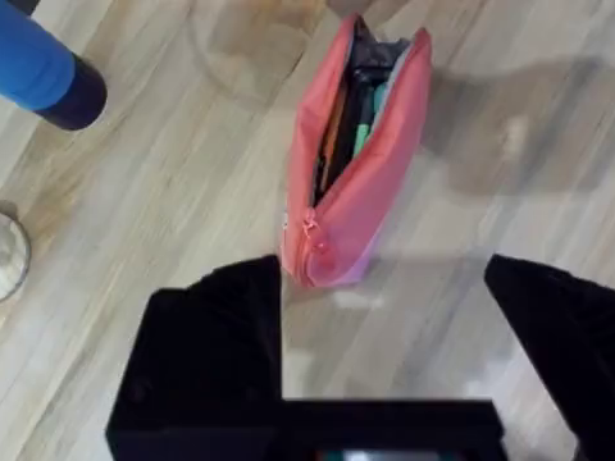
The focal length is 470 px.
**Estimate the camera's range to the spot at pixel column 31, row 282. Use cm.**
It's about 47.4 cm away.

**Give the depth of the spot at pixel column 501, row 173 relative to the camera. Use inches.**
That's 16.9 in.

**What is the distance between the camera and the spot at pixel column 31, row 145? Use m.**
Depth: 0.498 m.

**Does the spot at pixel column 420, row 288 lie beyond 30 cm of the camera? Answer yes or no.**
yes

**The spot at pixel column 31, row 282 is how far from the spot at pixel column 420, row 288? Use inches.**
My estimate is 15.5 in.

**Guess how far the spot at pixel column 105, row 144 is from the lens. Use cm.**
It's roughly 48.6 cm from the lens.

